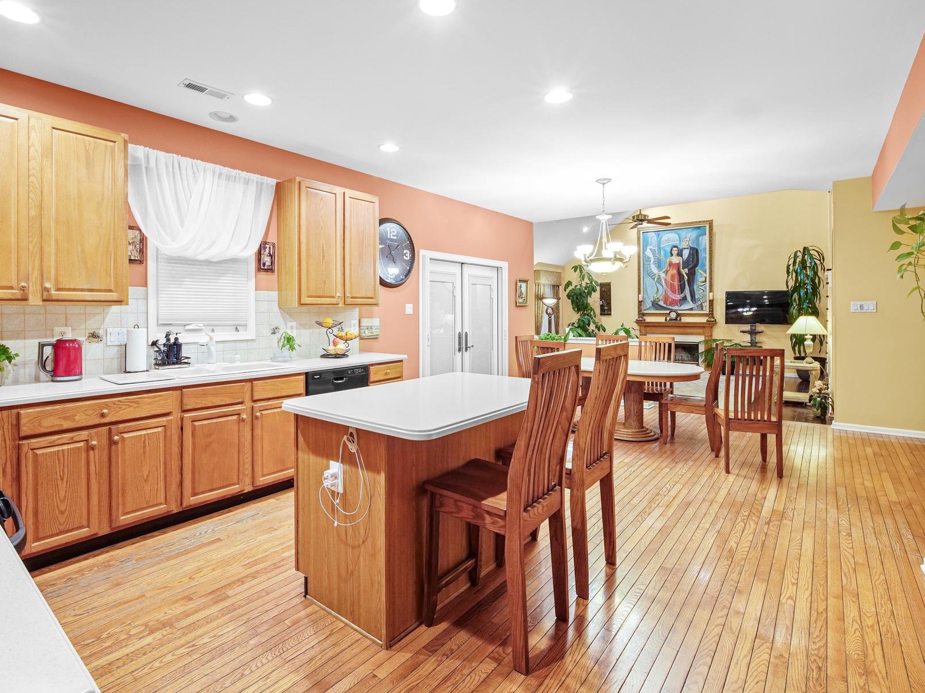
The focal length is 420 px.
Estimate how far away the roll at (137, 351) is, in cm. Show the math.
Edge pixels: (136, 324), (136, 372)
Physical span ≈ 31.9 cm
Span in pixels = 372 - 324 = 48 px
Depth = focal length · physical span / span in pixels = 420 · 31.9 / 48 = 279.1 cm
